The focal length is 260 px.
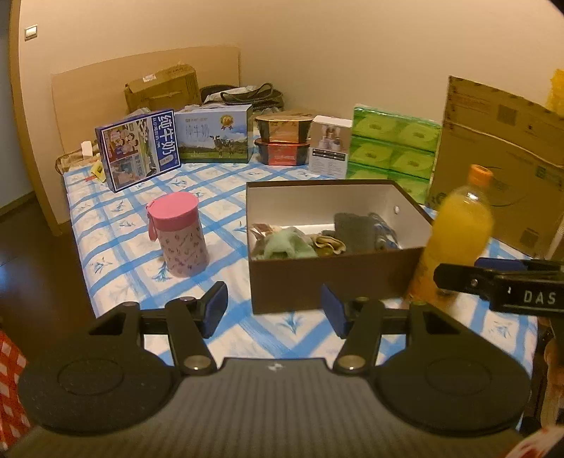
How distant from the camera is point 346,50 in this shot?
1156 millimetres

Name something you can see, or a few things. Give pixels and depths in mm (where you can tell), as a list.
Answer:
- blue checked bed [116, 242]: 545 mm
- pink round tin [179, 234]: 423 mm
- open brown cardboard box [317, 282]

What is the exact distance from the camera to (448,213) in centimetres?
27.9

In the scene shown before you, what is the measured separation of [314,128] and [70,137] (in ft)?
4.385

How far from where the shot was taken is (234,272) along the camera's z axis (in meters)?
0.485

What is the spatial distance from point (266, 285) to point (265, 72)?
168.9 centimetres

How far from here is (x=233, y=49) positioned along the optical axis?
1.634m

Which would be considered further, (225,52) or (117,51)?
(225,52)

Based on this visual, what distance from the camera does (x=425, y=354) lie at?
2.17 inches

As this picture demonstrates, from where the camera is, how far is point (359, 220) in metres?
0.491

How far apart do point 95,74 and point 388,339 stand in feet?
5.683

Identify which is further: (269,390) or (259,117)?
(259,117)

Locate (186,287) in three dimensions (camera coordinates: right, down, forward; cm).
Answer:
(-16.2, 11.6, 44.8)

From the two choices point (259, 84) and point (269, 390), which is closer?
point (269, 390)

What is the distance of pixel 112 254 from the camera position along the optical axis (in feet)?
1.667

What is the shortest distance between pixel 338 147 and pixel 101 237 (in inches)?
28.86

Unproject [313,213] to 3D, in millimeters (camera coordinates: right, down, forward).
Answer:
(86, -23, 596)

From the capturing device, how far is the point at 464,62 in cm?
76.3
